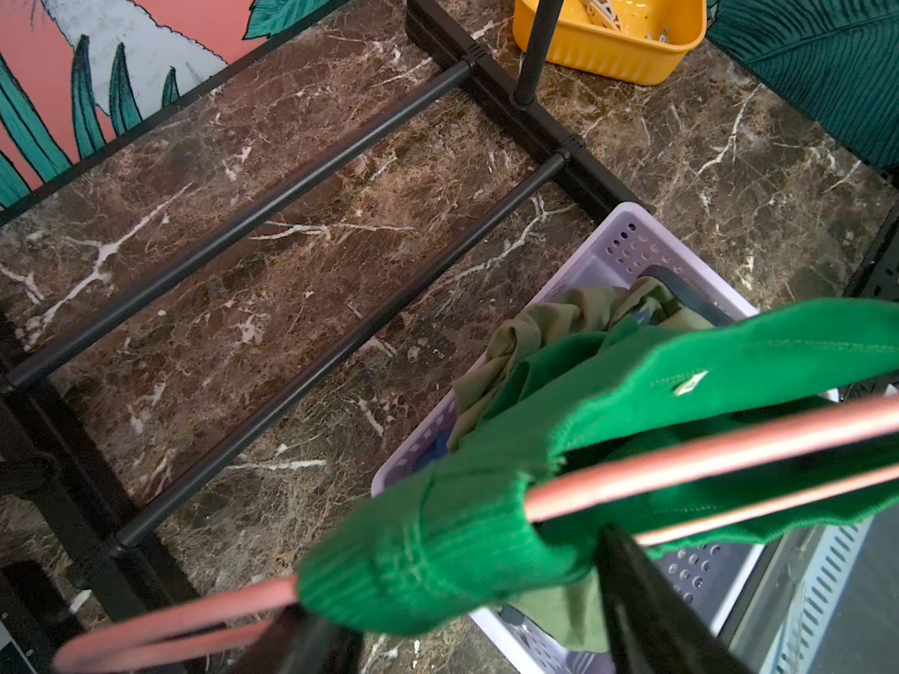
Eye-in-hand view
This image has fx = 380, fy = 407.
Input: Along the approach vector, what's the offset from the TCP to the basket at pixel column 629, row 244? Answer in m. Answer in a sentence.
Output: Depth-wise, along the approach, the basket at pixel column 629, row 244 lies in front of the fingers by 0.320 metres.
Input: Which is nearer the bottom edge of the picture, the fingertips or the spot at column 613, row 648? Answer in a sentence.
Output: The spot at column 613, row 648 is nearer the bottom of the picture than the fingertips.
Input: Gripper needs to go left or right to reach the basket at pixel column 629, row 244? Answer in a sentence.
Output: To center on the basket at pixel column 629, row 244, the arm must translate right.
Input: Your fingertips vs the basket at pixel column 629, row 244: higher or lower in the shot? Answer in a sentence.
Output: In the shot, the fingertips appear lower than the basket at pixel column 629, row 244.
